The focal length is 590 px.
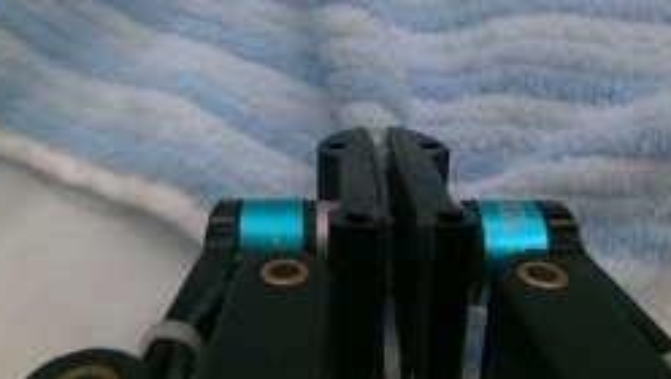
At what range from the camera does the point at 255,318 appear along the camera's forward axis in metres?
0.064

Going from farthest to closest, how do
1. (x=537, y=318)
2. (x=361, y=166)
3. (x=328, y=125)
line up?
(x=328, y=125) > (x=361, y=166) > (x=537, y=318)

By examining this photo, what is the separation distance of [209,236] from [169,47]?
0.202 feet

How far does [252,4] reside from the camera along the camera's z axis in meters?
0.132

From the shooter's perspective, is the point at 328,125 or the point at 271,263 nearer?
the point at 271,263

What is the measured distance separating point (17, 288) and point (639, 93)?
0.124m

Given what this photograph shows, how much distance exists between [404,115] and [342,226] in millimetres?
39

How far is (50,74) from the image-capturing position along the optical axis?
11.8 cm

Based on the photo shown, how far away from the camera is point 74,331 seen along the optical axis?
0.112m

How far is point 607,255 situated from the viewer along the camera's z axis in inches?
3.68

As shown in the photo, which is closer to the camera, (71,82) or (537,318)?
(537,318)

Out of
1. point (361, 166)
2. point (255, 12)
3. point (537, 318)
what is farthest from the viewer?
point (255, 12)

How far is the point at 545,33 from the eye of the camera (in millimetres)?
117

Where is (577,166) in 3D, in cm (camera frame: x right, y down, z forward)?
(3.9, -0.4, 9.7)

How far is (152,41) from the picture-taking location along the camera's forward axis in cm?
12.7

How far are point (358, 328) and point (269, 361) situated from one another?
0.073 feet

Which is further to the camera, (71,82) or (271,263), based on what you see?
(71,82)

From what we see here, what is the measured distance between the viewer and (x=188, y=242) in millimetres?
103

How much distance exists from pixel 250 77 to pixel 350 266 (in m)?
0.057

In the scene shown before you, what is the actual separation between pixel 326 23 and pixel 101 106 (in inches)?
1.91

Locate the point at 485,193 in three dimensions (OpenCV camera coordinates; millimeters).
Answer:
(25, 1, 98)

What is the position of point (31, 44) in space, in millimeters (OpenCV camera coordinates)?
(-62, -29, 116)

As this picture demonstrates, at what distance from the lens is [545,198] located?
0.097 meters
